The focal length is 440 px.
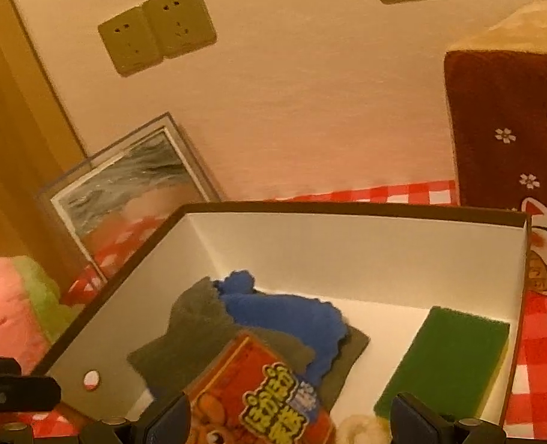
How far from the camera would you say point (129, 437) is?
0.093 meters

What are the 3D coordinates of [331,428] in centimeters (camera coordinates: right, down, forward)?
(4.5, 15.9, 32.0)

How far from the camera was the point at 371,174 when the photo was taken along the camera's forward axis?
602 mm

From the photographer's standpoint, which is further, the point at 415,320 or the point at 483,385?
the point at 415,320

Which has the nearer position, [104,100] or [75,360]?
[75,360]

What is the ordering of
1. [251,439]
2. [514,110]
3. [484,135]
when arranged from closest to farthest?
[251,439]
[514,110]
[484,135]

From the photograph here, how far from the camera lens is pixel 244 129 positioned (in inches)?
24.53

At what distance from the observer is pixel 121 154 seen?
1.924ft

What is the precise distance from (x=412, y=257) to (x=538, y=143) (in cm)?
14.2

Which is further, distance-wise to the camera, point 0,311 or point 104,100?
point 104,100

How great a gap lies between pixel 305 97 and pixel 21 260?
1.351 feet

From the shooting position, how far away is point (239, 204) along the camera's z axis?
433 millimetres

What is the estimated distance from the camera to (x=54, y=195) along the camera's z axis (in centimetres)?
54.6

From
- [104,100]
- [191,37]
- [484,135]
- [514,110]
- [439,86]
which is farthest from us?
[104,100]

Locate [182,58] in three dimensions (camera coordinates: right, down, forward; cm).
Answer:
(-12.5, -22.8, 58.3)

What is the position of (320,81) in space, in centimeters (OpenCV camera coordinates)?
(5.8, -18.0, 55.2)

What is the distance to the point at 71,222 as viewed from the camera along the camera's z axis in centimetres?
55.4

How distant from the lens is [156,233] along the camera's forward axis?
44.5 cm

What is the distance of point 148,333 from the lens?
1.412 ft

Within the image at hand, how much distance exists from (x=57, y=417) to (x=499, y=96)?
20.68 inches

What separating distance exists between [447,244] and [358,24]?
0.989ft

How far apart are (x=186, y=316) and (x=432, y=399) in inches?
8.07

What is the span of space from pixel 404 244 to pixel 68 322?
407mm
